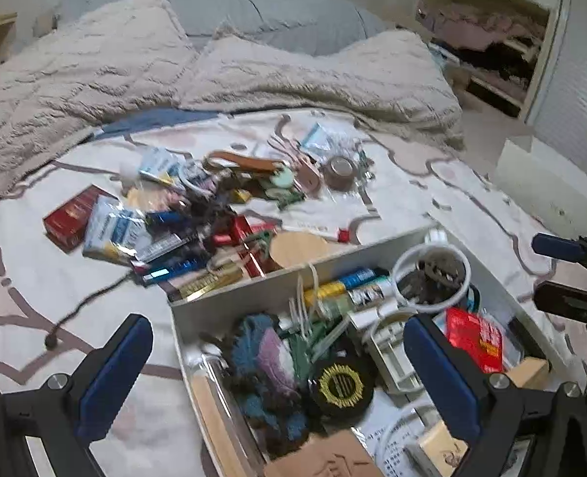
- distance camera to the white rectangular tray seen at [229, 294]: 23.2 cm
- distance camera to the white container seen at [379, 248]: 30.0 cm
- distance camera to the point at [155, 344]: 22.6 cm
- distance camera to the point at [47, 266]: 24.4 cm
